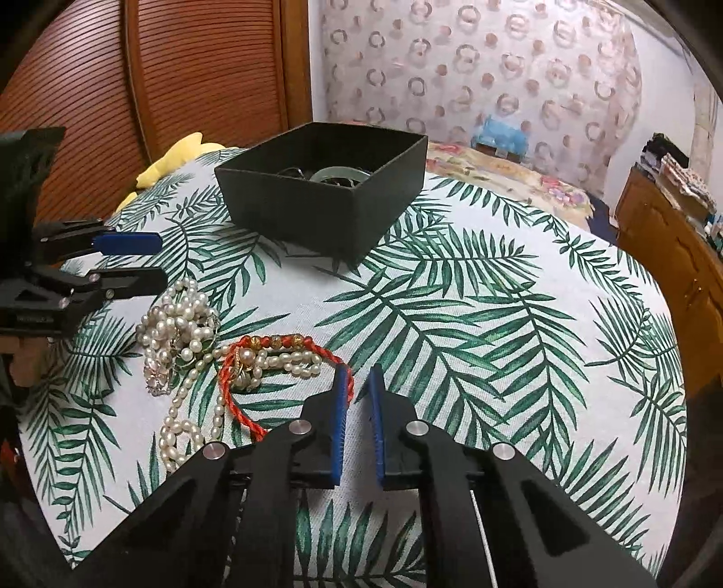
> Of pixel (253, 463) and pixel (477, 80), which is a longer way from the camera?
Pixel (477, 80).
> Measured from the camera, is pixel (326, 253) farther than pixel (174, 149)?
No.
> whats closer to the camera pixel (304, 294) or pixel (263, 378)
Pixel (263, 378).
